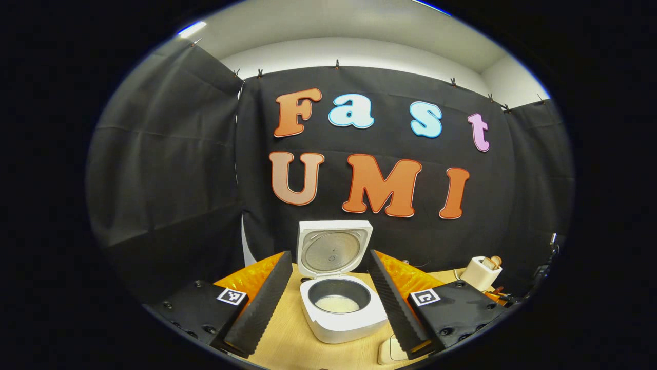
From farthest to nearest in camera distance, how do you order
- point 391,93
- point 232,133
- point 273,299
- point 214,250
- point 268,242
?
point 268,242 > point 232,133 > point 391,93 > point 214,250 > point 273,299

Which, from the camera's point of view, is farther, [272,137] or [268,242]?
[268,242]

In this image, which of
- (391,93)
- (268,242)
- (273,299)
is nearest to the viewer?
(273,299)

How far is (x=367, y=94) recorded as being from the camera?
0.74 m

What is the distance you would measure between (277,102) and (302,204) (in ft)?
2.33

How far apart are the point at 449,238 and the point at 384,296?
0.92 metres

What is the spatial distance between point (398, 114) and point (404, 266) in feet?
2.79

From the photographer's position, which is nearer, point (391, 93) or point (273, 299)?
point (273, 299)

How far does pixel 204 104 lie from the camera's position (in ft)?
1.89

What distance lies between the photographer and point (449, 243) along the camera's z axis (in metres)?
0.69

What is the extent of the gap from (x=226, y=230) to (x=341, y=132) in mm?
874

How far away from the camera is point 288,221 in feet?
2.97

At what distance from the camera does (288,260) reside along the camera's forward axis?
13.7cm

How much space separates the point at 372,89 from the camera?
73.5 cm

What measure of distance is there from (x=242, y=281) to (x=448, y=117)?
1.07m

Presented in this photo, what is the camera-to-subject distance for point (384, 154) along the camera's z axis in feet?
2.46

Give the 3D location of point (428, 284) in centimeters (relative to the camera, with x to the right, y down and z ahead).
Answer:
(6.6, 7.2, 7.3)

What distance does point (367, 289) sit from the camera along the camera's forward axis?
431 mm

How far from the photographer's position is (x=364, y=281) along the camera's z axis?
2.263 feet

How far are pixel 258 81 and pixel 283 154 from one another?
691 millimetres

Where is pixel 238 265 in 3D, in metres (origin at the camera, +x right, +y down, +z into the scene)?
(-0.586, 0.585, 0.843)

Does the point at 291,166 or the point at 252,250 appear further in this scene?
the point at 252,250

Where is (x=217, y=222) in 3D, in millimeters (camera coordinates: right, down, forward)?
(-582, 210, 709)
